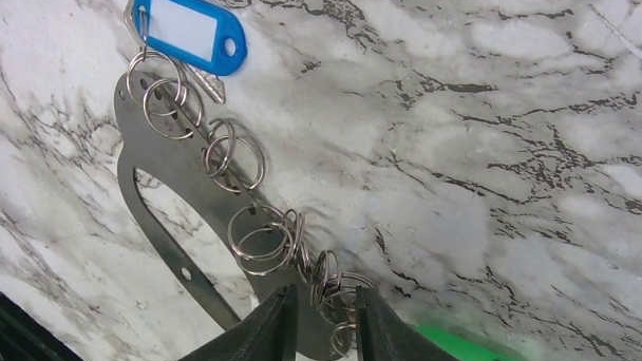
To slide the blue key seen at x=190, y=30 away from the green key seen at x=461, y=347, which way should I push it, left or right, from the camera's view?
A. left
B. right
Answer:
A.
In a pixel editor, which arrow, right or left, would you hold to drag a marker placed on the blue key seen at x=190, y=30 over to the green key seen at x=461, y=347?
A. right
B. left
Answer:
A.
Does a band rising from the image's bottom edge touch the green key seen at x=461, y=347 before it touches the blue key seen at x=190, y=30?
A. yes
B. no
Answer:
A.
